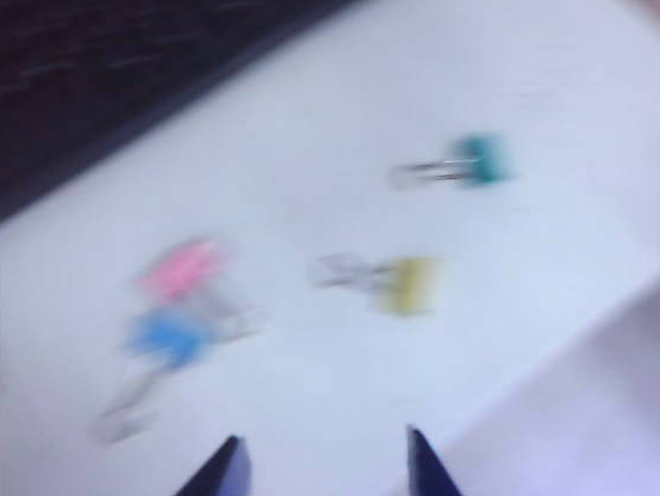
<question>How much further along its pointing direction must the tool tip go to reach the level of the pink clip located at (179, 273), in mm? Use a full sentence.</question>
<answer>Counting only the direction the gripper points, the pink clip located at (179, 273) is ahead of the jaw tips by 130 mm.</answer>
<question>is the pink clip located at (179, 273) on the gripper's right side</question>
<answer>no</answer>
